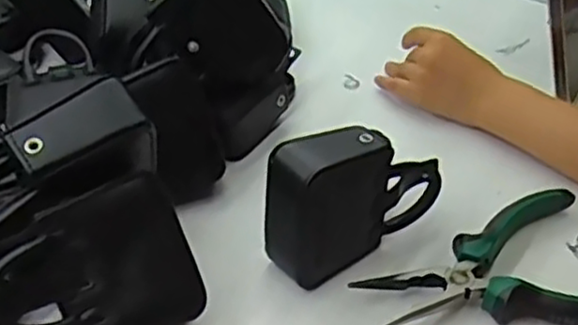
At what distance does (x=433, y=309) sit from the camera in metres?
0.36

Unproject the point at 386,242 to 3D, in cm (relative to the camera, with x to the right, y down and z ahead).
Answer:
(5.6, 4.7, 41.4)

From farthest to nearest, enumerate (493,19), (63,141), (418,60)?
(493,19), (418,60), (63,141)

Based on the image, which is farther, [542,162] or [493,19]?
[493,19]

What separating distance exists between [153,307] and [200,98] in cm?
14.8

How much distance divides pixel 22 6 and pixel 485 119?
0.33m

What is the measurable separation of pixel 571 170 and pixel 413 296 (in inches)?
5.87

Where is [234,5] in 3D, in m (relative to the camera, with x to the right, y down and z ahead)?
(-0.033, -0.096, 0.453)

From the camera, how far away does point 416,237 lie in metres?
0.42

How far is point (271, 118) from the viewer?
19.65 inches

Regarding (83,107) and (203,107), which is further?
(203,107)

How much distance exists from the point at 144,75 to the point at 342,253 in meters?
0.15

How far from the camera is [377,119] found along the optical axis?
531 mm

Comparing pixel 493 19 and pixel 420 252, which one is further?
pixel 493 19

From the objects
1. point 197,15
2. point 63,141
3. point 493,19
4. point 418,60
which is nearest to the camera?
point 63,141

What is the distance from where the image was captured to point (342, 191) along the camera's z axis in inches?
14.66

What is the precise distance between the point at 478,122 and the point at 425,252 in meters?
0.12

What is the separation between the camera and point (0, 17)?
1.828 ft

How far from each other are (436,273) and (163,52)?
215 mm

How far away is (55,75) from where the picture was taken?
49.6cm

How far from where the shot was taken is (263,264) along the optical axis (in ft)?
1.33

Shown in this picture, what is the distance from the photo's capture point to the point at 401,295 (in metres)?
0.38

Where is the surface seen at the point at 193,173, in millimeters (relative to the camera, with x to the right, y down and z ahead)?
(-58, 7, 451)
